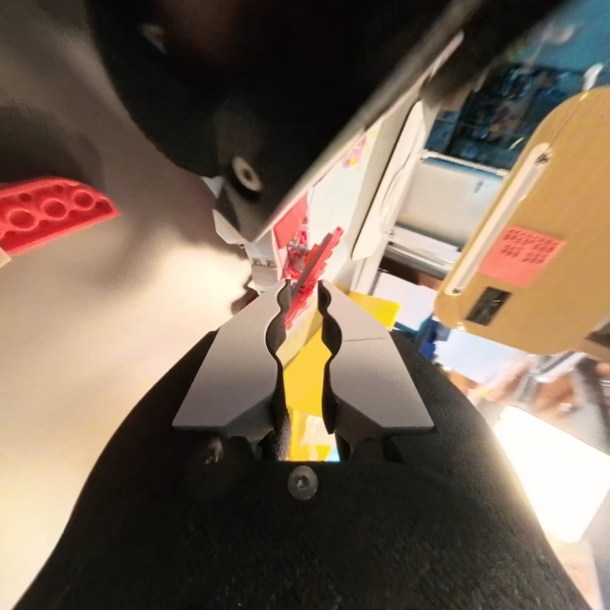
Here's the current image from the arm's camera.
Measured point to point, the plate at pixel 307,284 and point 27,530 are 7.4 in apart.
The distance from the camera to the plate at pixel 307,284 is 5.9 in.
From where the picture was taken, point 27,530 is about 5.0 in away.
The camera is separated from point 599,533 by 70.6 in.
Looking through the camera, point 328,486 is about 2.0 in away.
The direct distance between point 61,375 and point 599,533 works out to 124.6 in.
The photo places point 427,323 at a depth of 99.4 in.
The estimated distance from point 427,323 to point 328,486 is 108.4 in.
